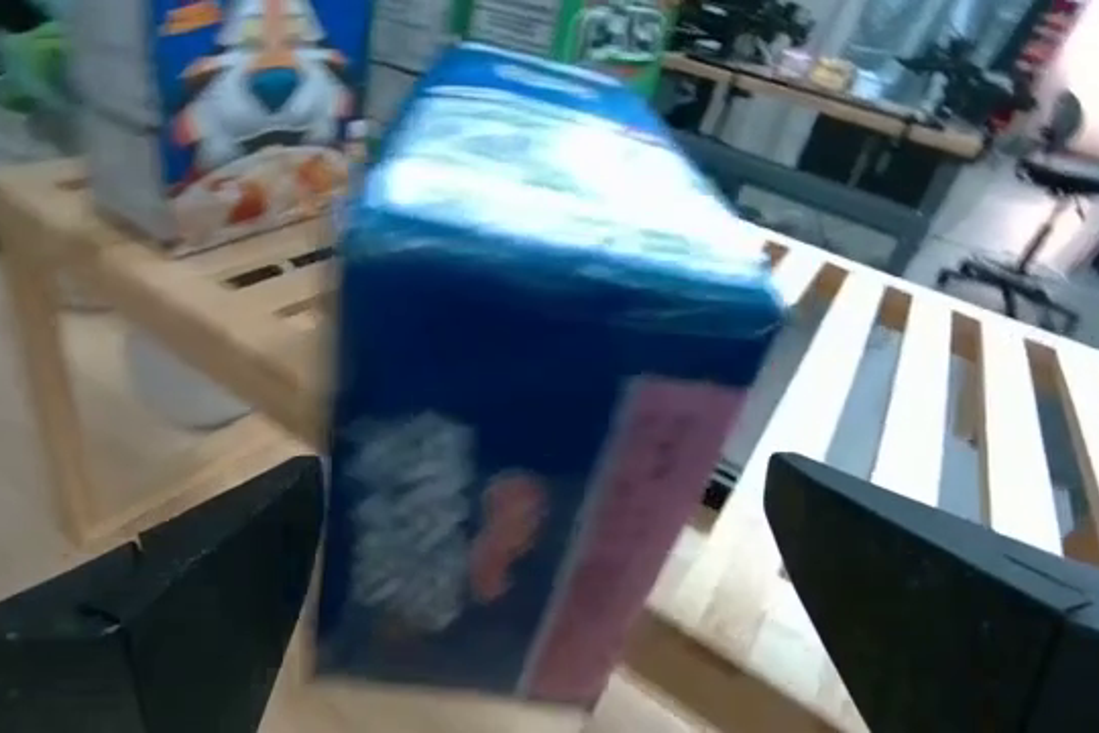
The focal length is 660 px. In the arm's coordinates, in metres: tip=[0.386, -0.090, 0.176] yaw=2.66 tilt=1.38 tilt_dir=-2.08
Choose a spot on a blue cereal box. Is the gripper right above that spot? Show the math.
Blue cereal box: at (562, 304)
Spot straight below the gripper: (555, 479)
Offset right in the picture ≈ -0.011 m
Offset up in the picture ≈ -0.029 m, ignoring height (the point only appears above the landing spot because of the viewpoint)
Picture right, in the arm's axes = (cos(yaw), sin(yaw)) = (cos(2.66), sin(2.66)) = (-0.886, 0.463)
Picture up, in the arm's axes = (-sin(yaw), cos(yaw)) = (-0.463, -0.886)
Move = offset right × picture right + offset up × picture up = -0.011 × (-0.886, 0.463) + (-0.029) × (-0.463, -0.886) = (0.023, 0.021) m
Goal = tip + move = (0.386, -0.090) + (0.023, 0.021) = (0.409, -0.069) m
Length of the move = √(0.023² + 0.021²) = 0.031 m
Lined up (within 0.02 m)? 0.031 ≥ 0.02, so no
